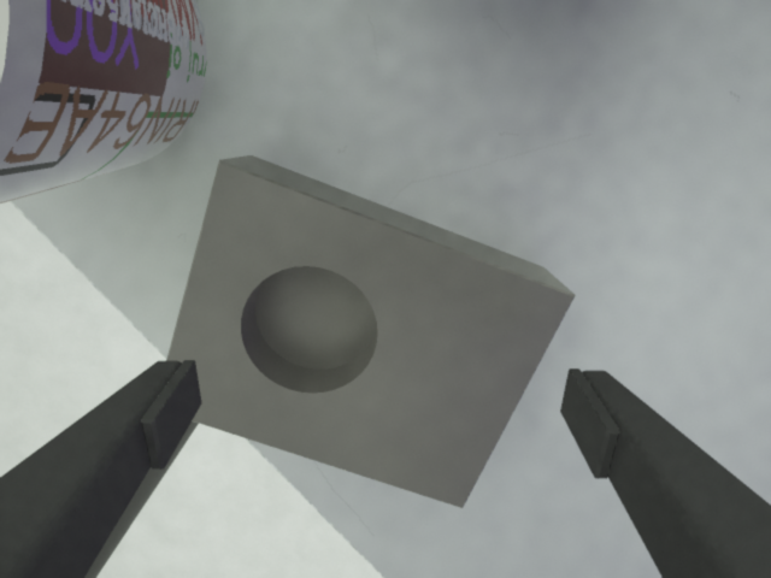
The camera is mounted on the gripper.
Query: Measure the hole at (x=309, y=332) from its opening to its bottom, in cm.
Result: About 1.3 cm
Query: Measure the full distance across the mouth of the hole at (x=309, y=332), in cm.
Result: About 3.3 cm
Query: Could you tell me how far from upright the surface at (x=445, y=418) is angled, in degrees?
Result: About 90°
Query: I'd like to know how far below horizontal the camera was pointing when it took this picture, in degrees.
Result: About 72°
